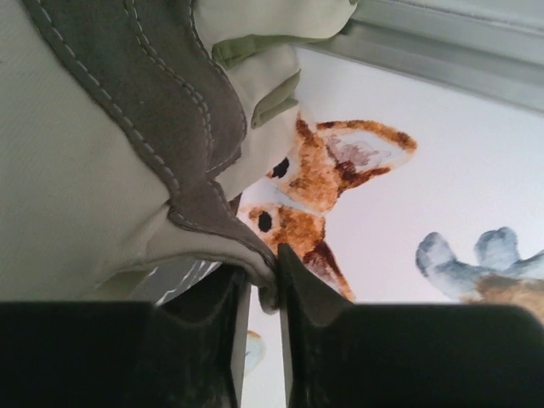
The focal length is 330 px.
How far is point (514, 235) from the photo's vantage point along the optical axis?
7.97 inches

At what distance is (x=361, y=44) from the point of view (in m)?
0.193

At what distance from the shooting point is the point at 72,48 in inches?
3.16

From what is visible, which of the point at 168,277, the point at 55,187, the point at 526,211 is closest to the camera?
the point at 55,187

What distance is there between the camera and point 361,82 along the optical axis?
0.692 feet

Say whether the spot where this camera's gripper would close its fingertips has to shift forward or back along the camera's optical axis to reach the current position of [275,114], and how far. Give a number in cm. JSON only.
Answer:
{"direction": "forward", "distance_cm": 4.0}

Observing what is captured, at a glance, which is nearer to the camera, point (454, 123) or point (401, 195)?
point (454, 123)

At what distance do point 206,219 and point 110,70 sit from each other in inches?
1.97

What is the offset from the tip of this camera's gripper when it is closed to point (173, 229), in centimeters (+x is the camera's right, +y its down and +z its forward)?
(-2.7, -1.2, -5.0)

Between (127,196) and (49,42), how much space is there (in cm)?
3.9

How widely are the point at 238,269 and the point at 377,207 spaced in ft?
0.501

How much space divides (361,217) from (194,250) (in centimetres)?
16.5

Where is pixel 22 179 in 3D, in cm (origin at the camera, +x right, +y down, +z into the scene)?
(-5.0, -0.6, 6.8)

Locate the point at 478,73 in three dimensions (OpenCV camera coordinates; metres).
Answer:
(0.114, -0.071, 0.175)

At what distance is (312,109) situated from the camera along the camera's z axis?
22.8cm

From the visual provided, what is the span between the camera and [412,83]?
20.0 cm

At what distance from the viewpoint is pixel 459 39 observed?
0.167m

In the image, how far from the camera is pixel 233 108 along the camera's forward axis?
13.6cm

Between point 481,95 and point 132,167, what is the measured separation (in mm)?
192

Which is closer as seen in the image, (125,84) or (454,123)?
(125,84)

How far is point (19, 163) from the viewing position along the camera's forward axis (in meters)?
0.068

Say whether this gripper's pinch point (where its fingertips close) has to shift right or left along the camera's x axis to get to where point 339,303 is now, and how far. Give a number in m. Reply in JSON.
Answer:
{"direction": "right", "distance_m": 0.018}

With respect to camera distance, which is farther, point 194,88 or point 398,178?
point 398,178

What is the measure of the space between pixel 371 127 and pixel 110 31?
0.167 m

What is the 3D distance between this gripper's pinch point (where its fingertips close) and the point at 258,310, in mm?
169

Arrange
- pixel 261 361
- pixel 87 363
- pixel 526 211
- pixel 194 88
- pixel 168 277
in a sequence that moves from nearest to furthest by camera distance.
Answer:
pixel 87 363 < pixel 194 88 < pixel 168 277 < pixel 526 211 < pixel 261 361

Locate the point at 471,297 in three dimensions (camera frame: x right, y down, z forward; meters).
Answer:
(0.140, 0.062, 0.224)
